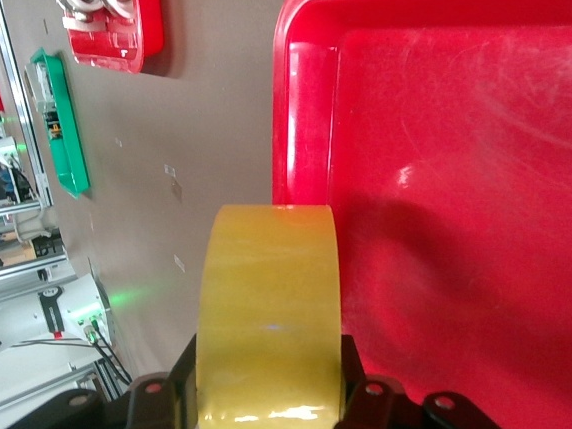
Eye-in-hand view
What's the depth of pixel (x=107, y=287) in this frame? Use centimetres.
106.3 cm
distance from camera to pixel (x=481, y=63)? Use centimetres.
15.5 cm
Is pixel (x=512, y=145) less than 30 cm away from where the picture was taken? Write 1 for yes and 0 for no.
1
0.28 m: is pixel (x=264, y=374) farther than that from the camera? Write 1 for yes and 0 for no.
0
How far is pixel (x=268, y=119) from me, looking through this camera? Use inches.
11.4 in
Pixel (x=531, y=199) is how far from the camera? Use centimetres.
15.2 cm
